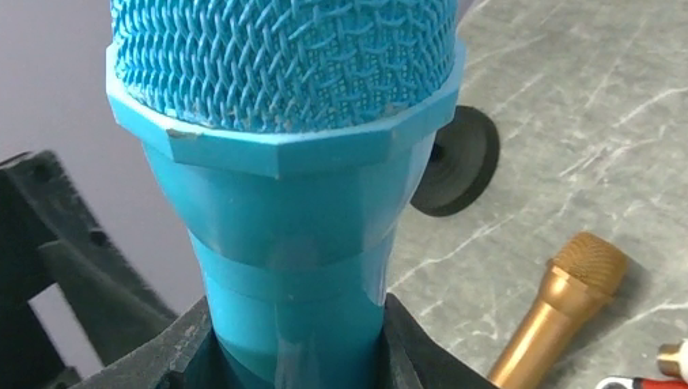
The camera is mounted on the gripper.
how far is it the spot at pixel (331, 310) to the spot at pixel (590, 127)
Measure in cm. Just the number.
Answer:
43.9
What's the depth of the spot at pixel (329, 265) in this frame? Measure in cm. Just the number.
Answer:
8.6
Judging from the image, how far is the spot at pixel (295, 188) from the spot at pixel (329, 265)? Measure in cm. Just the number.
Answer:
1.7
please estimate depth for the spot at pixel (53, 76)
Measure in cm. Just the number.
Answer:
53.2
How far does the spot at pixel (530, 185) sit from the spot at pixel (53, 76)? Measure in cm. Just the number.
Answer:
43.3
Give me the depth of the spot at pixel (331, 310). Measure in cm. Just the number.
Answer:
9.4
From where the camera sits, does the spot at pixel (673, 320) lie nearer than the spot at pixel (295, 188)? Reply YES or NO.
Answer:
NO
In this picture, how far from the camera is the spot at pixel (530, 185)? Measure in cm. Just the number.
Answer:
50.1
